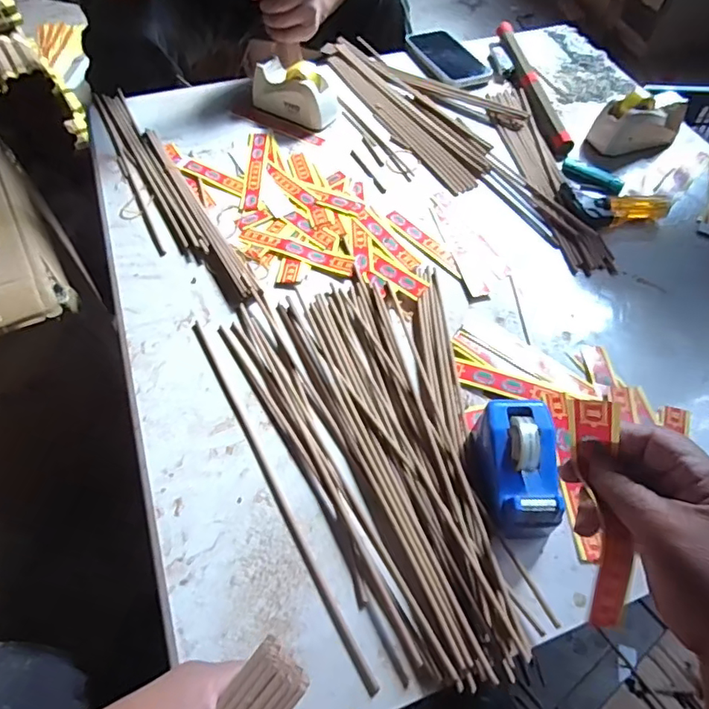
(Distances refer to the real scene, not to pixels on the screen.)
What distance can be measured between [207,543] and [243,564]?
0.033 m

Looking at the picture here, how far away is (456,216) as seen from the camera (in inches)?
24.46

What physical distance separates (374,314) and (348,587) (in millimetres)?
259

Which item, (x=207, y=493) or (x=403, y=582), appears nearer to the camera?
(x=403, y=582)

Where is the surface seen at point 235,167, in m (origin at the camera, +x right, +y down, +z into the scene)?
(-0.149, -0.236, 0.654)

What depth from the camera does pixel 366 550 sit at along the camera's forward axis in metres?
0.402

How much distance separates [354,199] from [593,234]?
280 millimetres

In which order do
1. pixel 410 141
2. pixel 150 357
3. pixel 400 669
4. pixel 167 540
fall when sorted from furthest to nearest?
pixel 410 141 > pixel 150 357 > pixel 167 540 > pixel 400 669

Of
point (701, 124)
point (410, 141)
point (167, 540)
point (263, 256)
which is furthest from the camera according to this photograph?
point (701, 124)

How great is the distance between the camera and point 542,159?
0.674 metres

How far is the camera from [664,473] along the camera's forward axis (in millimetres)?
267

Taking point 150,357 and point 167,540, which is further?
point 150,357

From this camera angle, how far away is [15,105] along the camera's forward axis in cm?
105.7

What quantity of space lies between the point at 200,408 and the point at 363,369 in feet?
0.503

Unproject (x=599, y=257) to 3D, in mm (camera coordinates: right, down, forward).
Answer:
(274, -108, 580)

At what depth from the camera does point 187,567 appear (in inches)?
15.57

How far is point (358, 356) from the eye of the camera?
50.0 centimetres

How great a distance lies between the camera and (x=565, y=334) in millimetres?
526

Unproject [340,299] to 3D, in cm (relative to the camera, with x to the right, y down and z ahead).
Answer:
(-1.4, -5.7, 54.2)

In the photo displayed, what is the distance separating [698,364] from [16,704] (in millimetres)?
633

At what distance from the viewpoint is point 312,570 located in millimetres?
395

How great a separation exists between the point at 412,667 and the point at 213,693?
0.162 metres

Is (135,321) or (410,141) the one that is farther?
(410,141)
